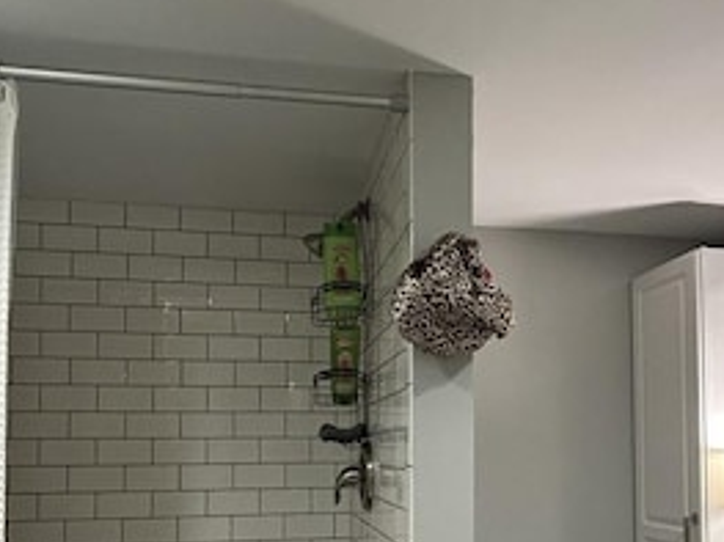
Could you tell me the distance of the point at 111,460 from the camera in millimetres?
2454

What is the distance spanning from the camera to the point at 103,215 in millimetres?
2611

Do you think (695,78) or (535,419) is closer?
(695,78)

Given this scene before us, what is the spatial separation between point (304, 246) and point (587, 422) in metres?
1.23

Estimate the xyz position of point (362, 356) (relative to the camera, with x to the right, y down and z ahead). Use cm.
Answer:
(1, 28, 235)

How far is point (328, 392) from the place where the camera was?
2585 millimetres

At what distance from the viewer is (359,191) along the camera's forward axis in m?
2.47

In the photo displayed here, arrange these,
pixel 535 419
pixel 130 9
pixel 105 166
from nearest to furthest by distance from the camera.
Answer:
1. pixel 130 9
2. pixel 105 166
3. pixel 535 419

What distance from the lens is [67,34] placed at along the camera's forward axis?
5.34 feet

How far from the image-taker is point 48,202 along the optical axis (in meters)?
2.59

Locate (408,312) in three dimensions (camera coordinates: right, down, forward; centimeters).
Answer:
(10, 9, 154)

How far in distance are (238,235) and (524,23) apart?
1.40 m

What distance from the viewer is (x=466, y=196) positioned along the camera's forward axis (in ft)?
5.50

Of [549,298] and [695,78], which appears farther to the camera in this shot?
[549,298]

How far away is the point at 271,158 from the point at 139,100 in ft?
1.39

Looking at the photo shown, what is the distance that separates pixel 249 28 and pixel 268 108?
1.07 ft

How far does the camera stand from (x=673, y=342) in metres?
2.59

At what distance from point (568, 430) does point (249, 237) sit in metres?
1.35

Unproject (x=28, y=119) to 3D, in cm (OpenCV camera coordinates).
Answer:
(-80, -34, 204)

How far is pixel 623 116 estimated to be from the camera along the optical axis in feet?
6.26

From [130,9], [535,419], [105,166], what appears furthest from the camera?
[535,419]

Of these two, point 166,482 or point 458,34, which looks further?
point 166,482

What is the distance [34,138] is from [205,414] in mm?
950
